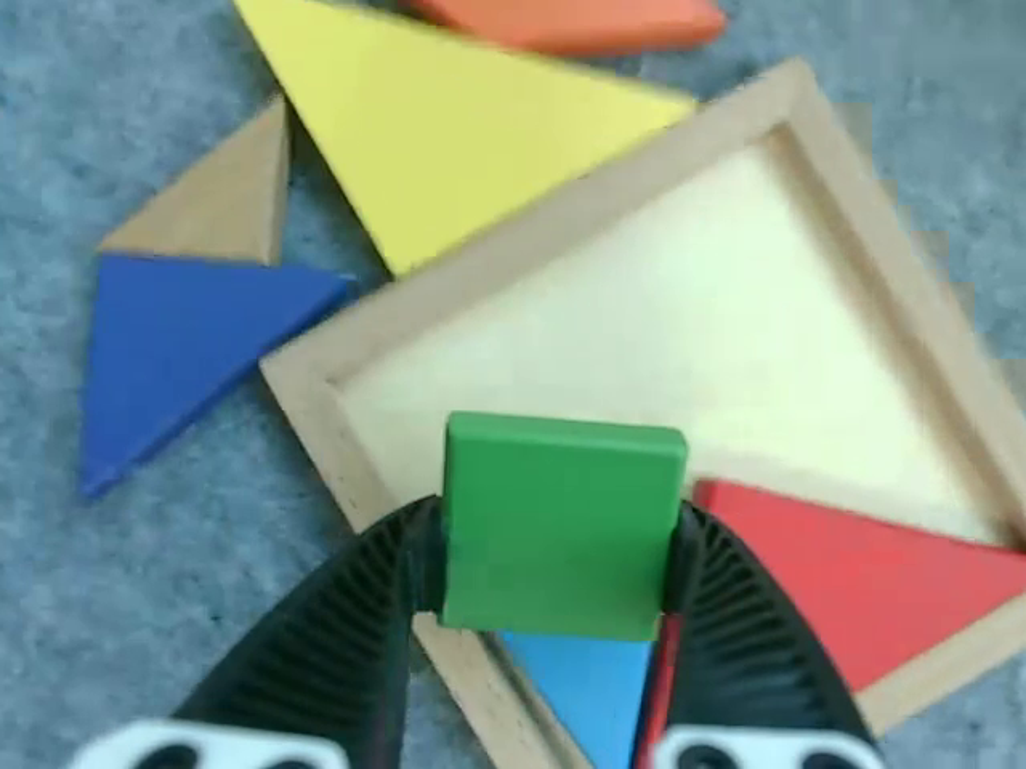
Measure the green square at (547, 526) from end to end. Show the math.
True size ≈ 3.5 cm
Endpoints: (444, 518), (669, 536)
Size in pixels = √((669 − 444)² + (536 − 518)²) = 226 px
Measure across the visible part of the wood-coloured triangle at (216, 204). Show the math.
True size ≈ 2.3 cm
Endpoints: (187, 169), (266, 264)
Size in pixels = √((266 − 187)² + (264 − 169)²) = 124 px
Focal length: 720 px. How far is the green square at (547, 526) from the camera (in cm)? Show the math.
Depth = focal length × true size ÷ size in pixels = 720 × 3.5 ÷ 226 = 11.2 cm
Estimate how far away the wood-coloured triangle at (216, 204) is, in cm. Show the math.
Depth = focal length × true size ÷ size in pixels = 720 × 2.3 ÷ 124 = 13.4 cm
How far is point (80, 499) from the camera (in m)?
0.143
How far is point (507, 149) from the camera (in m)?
0.141
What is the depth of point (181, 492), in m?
0.144
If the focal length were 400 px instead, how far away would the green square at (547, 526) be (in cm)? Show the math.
Depth = focal length × true size ÷ size in pixels = 400 × 3.5 ÷ 226 = 6.2 cm
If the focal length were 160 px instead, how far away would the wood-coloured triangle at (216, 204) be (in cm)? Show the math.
Depth = focal length × true size ÷ size in pixels = 160 × 2.3 ÷ 124 = 3.0 cm
